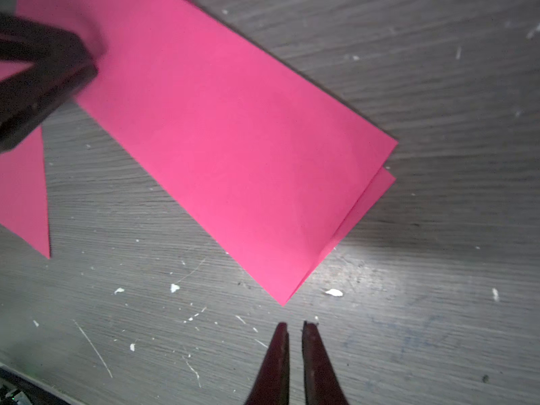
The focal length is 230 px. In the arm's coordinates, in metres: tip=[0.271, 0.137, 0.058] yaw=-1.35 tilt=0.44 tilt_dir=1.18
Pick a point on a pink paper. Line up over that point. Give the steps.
Pink paper: at (234, 140)
Where the gripper would land: (332, 275)
Offset right in the image ≈ -0.062 m
Offset up in the image ≈ 0.075 m
Image right, in the arm's axes = (cos(yaw), sin(yaw)) = (cos(-1.35), sin(-1.35)) = (0.219, -0.976)
Image up, in the arm's axes = (-sin(yaw), cos(yaw)) = (0.976, 0.219)
Move = offset right × image right + offset up × image up = -0.062 × (0.219, -0.976) + 0.075 × (0.976, 0.219) = (0.060, 0.077) m
New position = tip + move = (0.271, 0.137) + (0.060, 0.077) = (0.331, 0.214) m
Distance to move = √(0.060² + 0.077²) = 0.098 m
Lined up before moving (within 0.02 m)? 0.098 ≥ 0.02, so no
